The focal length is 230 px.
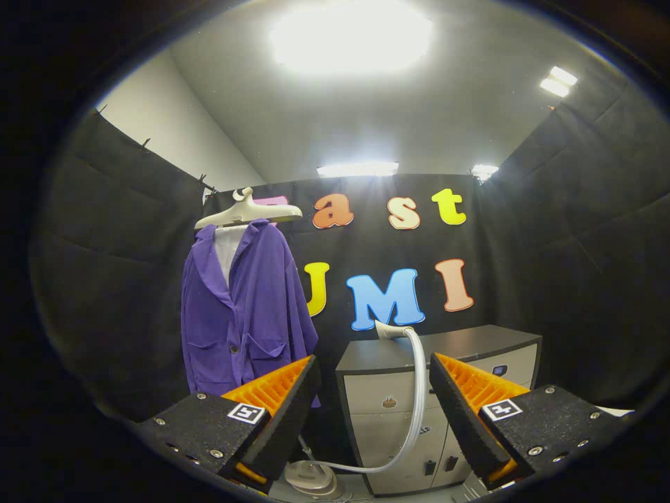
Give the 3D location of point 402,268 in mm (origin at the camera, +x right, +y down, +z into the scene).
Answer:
(326, 95, 1077)

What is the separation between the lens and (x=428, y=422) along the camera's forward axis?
0.368 meters

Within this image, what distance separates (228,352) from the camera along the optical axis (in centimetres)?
48.2

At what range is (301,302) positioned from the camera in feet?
1.927

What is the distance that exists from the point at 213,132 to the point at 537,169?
2.850m

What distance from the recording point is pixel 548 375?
42.9 cm

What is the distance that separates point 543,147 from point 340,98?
204.2 centimetres

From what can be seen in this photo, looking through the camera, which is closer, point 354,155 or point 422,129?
point 422,129

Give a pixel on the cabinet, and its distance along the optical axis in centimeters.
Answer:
(438, 346), 52.2 centimeters

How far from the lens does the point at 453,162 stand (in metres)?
2.766

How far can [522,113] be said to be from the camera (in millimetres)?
1453

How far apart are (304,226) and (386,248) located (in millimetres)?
469

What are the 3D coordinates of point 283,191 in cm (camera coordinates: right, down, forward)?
(-32.4, -42.1, 134.0)

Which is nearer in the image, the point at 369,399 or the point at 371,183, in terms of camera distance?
the point at 369,399

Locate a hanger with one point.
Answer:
(247, 212)

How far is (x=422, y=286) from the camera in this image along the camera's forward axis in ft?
3.348

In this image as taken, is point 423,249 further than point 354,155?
No

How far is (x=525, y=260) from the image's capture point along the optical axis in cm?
70.2

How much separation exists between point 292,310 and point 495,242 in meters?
0.970
